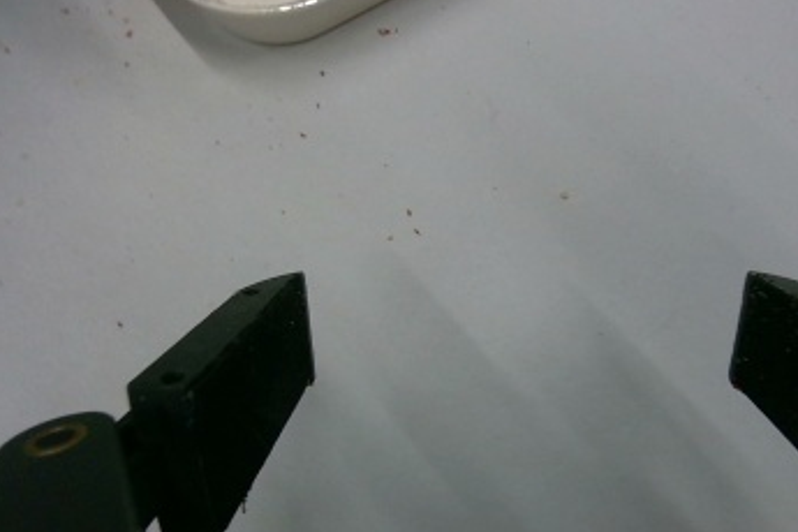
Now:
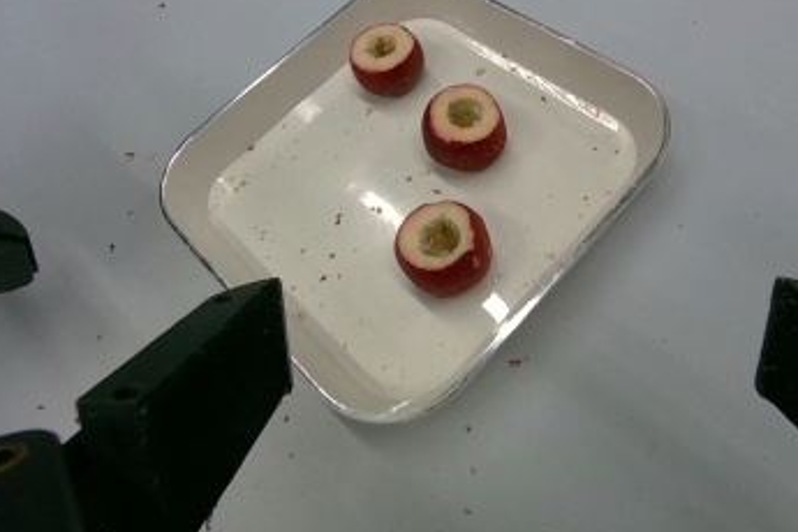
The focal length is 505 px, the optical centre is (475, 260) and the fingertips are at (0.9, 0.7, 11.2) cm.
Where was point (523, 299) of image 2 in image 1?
out of view
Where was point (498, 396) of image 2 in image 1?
[360, 54]
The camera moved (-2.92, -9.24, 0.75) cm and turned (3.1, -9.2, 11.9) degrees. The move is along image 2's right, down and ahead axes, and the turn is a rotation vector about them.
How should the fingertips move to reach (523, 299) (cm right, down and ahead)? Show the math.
Same point in image 1: out of view, so can't triangulate
Estimated depth ≈ 16.3 cm
Right of the camera = (x - centre x) * depth / focal length = (523 - 475) * 16.3 / 505 = 1.5 cm
Down from the camera = (y - centre y) * depth / focal length = (299 - 260) * 16.3 / 505 = 1.3 cm
From the fingertips = (right, down, depth) - fingertips = (1.5, 1.3, 16.3) - (0.9, 0.7, 11.2) = (0.6, 0.6, 5.1) cm
Would the fingertips close on that exact spot? no
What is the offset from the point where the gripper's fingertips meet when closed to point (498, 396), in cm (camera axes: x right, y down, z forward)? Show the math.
Same point in image 1: (360, 54)
Lens distortion: small
With the camera's turn undone = (360, 54) rotated by (-3.1, 9.2, -11.9) degrees = (409, 109)
Shift in y = 109 - 396 = -287 px
Pixels from centre = 109 - 260 = -151 px
Depth = (focal length * move down - pixels from centre * move ahead) / shift = (505 * (-9.24) - (-151) * 0.75) / (-287) = (-4666.2 - (-113.25)) / (-287) = -4552.95 / (-287) = 15.9 cm
Right of the camera = (x - centre x) * depth / focal length = (498 - 475) * 15.9 / 505 = 0.7 cm
Down from the camera = (y - centre y) * depth / focal length = (396 - 260) * 15.9 / 505 = 4.3 cm
From the fingertips = (right, down, depth) - fingertips = (0.7, 4.3, 15.9) - (0.9, 0.7, 11.2) = (-0.2, 3.6, 4.7) cm
Would the fingertips close on that exact spot? no
